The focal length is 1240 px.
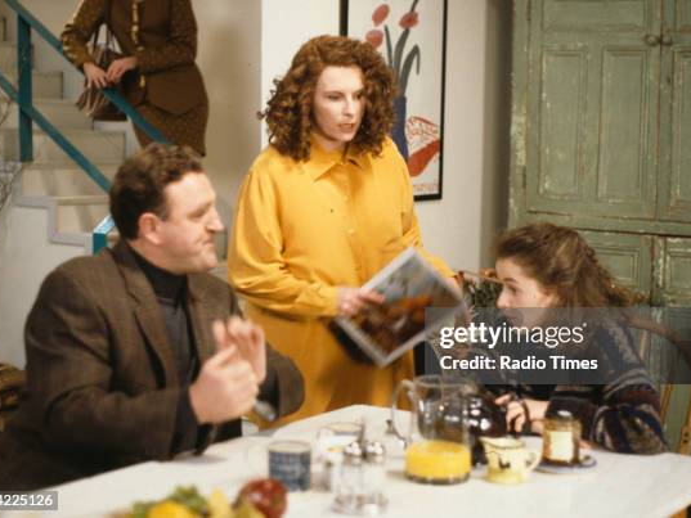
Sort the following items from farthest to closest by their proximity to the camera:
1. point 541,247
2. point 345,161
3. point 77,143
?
1. point 77,143
2. point 345,161
3. point 541,247

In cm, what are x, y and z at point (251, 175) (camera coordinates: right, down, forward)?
(-24, -22, 322)

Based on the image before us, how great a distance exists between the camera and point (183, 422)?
7.47 feet

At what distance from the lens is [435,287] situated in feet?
9.11

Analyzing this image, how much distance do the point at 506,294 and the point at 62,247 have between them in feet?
10.6

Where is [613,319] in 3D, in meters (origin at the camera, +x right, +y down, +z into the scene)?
(0.58, 0.13, 2.68)

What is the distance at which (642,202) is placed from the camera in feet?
15.8

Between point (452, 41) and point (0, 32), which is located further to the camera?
point (0, 32)

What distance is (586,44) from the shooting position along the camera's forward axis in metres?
4.91

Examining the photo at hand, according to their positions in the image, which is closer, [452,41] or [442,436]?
[442,436]

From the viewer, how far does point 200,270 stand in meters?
2.50

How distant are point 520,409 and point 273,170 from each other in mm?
1029

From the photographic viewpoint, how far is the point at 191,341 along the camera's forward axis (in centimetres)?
254

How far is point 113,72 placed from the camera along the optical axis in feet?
16.9

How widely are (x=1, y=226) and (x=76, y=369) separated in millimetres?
3692

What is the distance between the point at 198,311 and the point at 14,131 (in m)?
3.65

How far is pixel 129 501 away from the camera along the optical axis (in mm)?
2086

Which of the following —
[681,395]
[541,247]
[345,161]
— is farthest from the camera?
[681,395]

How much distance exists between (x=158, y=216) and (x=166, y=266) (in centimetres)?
11

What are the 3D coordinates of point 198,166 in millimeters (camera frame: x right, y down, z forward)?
(-296, -187, 2502)

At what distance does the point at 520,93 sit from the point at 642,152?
57cm

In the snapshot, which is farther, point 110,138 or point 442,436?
point 110,138

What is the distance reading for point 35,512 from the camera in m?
2.02
